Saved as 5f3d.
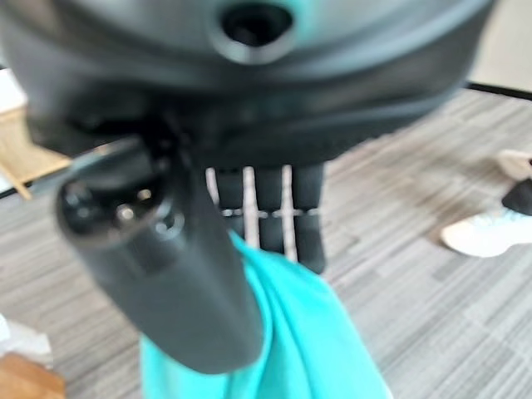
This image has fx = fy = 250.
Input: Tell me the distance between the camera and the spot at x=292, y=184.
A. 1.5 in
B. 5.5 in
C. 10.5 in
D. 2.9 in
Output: B
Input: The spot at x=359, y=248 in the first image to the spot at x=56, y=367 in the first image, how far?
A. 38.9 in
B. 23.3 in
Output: A
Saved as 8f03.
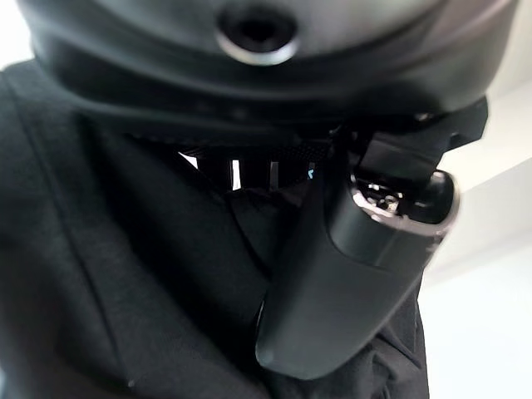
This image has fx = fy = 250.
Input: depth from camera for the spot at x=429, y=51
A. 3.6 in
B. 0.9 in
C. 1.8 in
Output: C
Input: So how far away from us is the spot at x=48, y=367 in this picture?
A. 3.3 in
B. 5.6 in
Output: A
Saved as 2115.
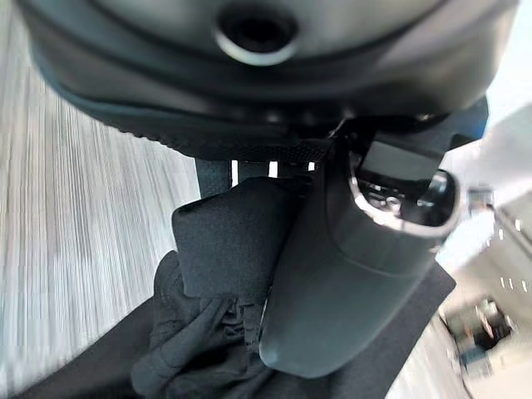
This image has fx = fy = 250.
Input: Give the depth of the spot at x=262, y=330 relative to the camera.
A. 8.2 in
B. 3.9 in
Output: B
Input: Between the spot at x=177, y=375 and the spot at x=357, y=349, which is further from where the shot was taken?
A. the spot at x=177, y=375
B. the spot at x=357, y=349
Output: A
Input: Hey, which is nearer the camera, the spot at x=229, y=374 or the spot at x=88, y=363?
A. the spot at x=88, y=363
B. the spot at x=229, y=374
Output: B
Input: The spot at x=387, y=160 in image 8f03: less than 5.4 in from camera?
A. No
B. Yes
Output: B
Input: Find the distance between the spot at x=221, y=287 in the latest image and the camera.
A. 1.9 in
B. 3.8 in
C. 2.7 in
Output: B
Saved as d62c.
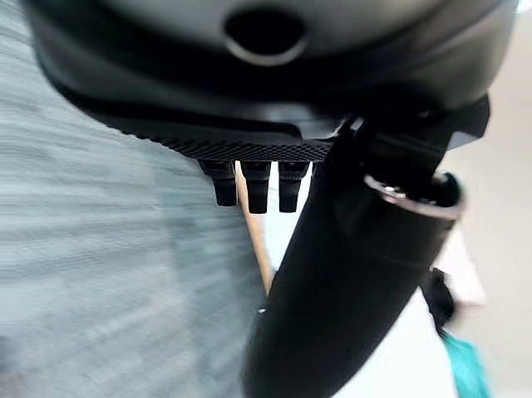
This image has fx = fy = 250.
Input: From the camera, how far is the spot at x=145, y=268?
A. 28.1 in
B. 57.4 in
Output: A
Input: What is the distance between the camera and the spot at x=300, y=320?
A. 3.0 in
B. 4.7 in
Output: A
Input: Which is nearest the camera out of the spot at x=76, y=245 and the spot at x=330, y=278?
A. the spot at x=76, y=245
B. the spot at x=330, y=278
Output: B
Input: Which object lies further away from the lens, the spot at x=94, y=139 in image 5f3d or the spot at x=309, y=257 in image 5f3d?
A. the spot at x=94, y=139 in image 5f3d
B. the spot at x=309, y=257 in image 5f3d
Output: B
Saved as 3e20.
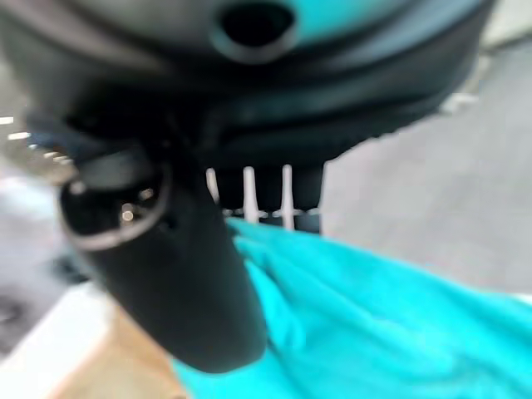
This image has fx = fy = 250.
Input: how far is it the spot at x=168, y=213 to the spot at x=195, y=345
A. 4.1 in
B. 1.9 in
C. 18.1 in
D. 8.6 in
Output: B
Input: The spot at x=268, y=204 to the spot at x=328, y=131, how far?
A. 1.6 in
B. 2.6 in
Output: B
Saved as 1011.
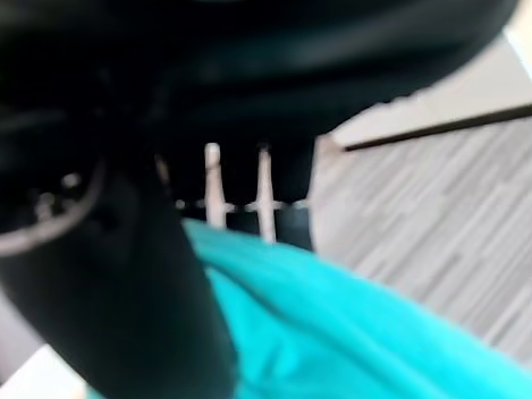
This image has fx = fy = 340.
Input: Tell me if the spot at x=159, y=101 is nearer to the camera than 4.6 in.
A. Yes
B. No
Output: A
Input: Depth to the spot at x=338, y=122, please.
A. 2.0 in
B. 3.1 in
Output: B
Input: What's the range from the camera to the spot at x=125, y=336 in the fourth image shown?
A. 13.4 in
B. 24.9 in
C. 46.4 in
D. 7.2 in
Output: B
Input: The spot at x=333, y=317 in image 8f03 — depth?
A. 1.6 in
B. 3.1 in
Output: B
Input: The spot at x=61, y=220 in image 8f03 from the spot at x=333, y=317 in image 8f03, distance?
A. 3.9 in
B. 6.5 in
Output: A
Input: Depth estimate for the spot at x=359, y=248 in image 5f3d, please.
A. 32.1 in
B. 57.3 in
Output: A
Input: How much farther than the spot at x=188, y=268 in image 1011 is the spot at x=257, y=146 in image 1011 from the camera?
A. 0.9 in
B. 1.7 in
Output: B
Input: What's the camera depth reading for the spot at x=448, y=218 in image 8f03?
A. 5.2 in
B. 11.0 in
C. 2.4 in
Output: C
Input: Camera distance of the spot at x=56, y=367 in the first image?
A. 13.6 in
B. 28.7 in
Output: B
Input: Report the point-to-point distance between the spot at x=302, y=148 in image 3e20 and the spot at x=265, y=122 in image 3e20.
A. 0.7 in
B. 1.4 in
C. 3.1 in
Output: A
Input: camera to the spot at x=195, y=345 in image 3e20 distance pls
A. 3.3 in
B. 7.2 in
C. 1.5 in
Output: A
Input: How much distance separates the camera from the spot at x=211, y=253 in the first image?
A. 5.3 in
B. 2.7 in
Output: B
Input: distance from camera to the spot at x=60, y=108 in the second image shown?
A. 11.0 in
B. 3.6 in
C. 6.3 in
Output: B
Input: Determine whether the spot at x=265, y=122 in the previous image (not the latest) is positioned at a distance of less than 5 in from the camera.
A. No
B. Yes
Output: B
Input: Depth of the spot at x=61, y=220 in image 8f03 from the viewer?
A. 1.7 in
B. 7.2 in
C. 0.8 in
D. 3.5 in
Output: D
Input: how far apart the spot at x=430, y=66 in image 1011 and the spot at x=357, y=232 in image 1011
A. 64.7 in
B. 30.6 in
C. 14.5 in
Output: A
